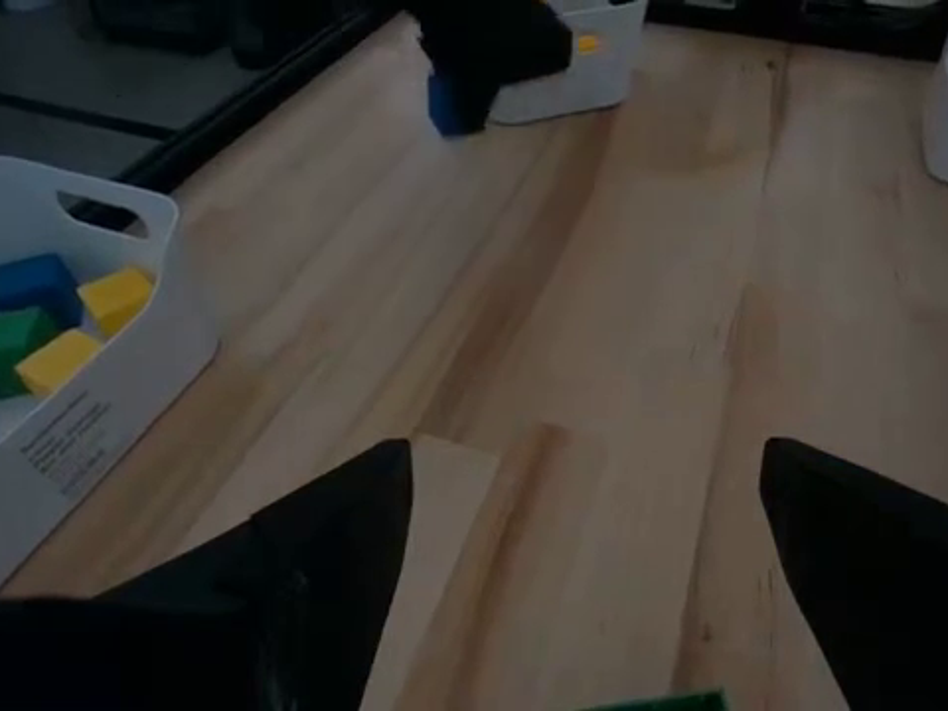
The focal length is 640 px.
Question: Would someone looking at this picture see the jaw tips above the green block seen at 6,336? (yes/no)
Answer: no

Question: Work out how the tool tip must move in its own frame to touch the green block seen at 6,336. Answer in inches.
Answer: 10.1 inches to the left / 1.3 inches down / 7.2 inches forward

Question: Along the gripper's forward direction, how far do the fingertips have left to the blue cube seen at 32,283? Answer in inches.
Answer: 8.4 inches

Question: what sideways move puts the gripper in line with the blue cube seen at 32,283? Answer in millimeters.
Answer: 262 millimeters to the left

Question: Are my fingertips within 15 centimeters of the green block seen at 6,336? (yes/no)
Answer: no

